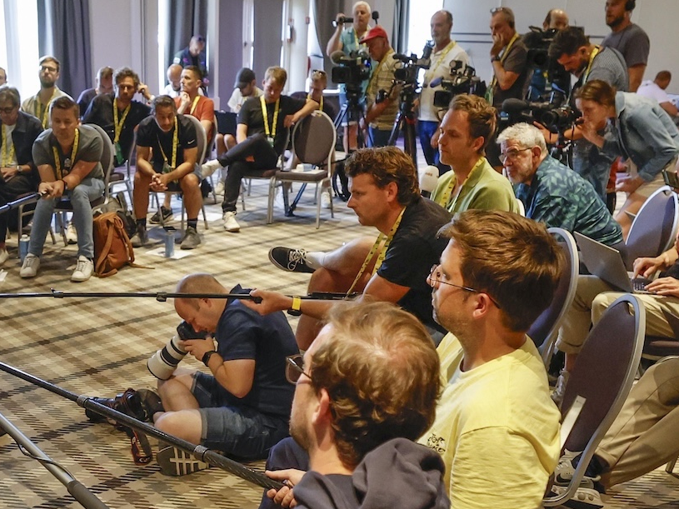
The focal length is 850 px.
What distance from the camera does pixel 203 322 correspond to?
9.75 feet

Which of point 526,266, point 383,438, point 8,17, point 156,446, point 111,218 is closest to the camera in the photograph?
point 383,438

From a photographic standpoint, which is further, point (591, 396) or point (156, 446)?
point (156, 446)

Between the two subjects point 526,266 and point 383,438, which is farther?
point 526,266

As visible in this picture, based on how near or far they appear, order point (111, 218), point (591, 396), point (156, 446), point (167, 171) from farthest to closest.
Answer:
point (167, 171) → point (111, 218) → point (156, 446) → point (591, 396)

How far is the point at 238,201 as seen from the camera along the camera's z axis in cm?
813

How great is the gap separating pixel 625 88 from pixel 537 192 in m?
2.31

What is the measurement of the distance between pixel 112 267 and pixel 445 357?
155 inches

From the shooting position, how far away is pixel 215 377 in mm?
3108

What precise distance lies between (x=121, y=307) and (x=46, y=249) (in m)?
1.55

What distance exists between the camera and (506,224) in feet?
5.99

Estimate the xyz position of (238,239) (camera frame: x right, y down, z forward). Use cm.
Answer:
(-84, -11, 700)

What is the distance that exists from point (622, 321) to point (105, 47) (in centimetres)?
837

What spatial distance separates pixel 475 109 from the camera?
3.49m

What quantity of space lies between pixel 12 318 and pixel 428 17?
31.8 feet

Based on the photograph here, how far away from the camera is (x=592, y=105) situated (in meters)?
4.56

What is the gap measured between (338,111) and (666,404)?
706cm

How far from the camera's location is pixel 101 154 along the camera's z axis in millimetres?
6249

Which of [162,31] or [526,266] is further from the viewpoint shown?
[162,31]

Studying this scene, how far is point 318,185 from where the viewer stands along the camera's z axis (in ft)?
24.3

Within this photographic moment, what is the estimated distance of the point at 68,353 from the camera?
4339 mm

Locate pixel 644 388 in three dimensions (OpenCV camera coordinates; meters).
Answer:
(1.05, 0.47, 2.97)

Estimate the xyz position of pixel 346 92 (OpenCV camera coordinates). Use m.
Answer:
(0.05, -1.47, 8.12)
